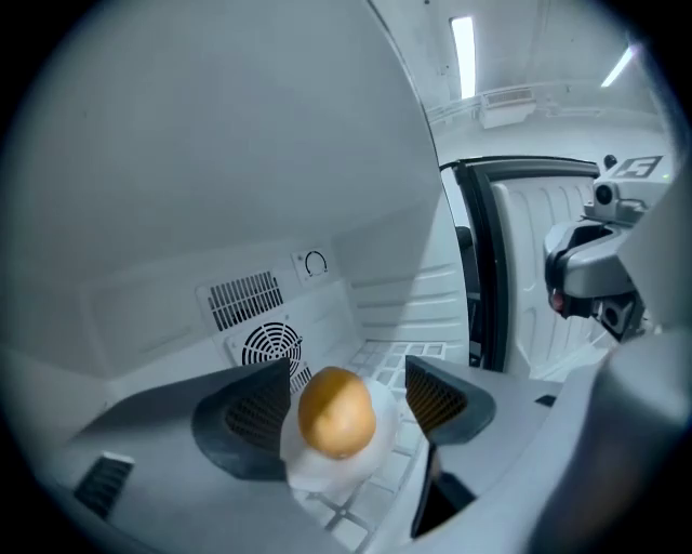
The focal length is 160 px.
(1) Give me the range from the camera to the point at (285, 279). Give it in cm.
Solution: 22.2 cm
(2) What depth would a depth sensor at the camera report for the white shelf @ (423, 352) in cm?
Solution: 23.6 cm
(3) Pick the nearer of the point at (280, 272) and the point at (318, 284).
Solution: The point at (280, 272)
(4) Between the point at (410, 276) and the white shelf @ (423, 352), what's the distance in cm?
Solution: 12.5 cm
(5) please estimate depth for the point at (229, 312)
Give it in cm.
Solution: 15.6 cm
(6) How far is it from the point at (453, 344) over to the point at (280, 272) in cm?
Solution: 29.1 cm
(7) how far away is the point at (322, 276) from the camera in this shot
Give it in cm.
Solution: 27.8 cm
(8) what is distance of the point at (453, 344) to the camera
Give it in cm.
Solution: 22.8 cm
